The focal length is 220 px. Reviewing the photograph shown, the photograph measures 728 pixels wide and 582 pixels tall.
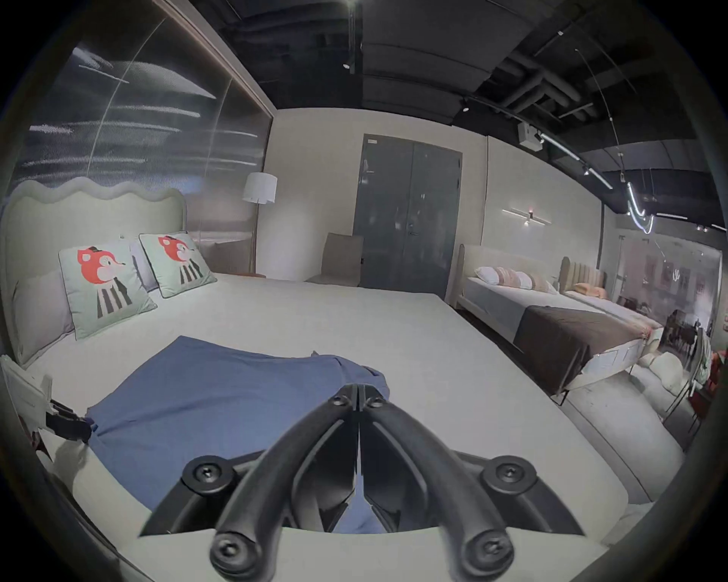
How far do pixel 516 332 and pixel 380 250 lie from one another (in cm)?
196.4

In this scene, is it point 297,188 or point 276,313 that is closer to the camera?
point 276,313

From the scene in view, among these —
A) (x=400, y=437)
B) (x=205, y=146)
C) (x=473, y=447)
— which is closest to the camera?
(x=400, y=437)

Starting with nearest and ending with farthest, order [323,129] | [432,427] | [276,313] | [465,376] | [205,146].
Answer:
[432,427] < [465,376] < [276,313] < [205,146] < [323,129]

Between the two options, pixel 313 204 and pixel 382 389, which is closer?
pixel 382 389

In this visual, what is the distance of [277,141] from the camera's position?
244.1 cm

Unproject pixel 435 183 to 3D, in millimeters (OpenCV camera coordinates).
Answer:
(1007, -1526, 2679)

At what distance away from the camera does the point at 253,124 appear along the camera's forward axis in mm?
1982

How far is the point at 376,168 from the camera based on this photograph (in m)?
2.612

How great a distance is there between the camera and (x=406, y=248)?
114.38 inches

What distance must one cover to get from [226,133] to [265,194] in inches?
33.93

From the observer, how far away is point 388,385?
468 mm

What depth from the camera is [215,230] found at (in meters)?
1.829

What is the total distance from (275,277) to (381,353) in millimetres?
2620

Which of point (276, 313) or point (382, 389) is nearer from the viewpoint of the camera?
point (382, 389)

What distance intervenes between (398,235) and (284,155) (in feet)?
6.511

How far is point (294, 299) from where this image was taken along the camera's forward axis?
40.05 inches

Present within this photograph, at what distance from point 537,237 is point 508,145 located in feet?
5.287

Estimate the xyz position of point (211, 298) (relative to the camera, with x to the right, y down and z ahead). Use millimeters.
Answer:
(-731, 29, 868)

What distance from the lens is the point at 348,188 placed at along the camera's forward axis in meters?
2.667

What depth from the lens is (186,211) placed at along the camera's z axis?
50.14 inches

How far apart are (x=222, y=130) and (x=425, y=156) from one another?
2567mm

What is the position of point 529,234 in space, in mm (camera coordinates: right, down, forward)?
(2733, -960, 2813)
